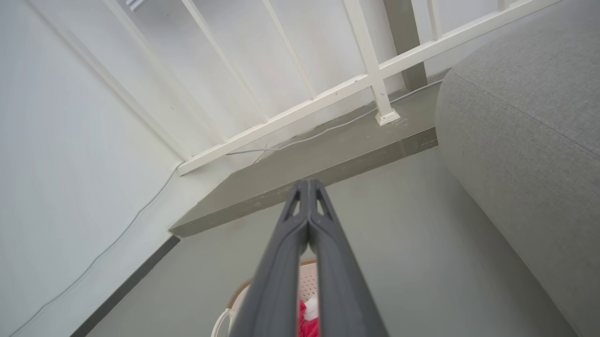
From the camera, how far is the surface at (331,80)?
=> About 98.3 cm.
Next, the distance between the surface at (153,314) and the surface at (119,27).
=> About 100.5 cm.
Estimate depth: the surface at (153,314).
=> About 76.7 cm.
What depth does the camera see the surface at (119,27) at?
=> About 77.1 cm.
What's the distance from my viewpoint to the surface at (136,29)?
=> About 68.3 cm.
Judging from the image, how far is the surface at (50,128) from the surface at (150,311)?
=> About 70.0 cm.
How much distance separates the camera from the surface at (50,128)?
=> About 70.7 cm.
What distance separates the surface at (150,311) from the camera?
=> About 78.4 cm.
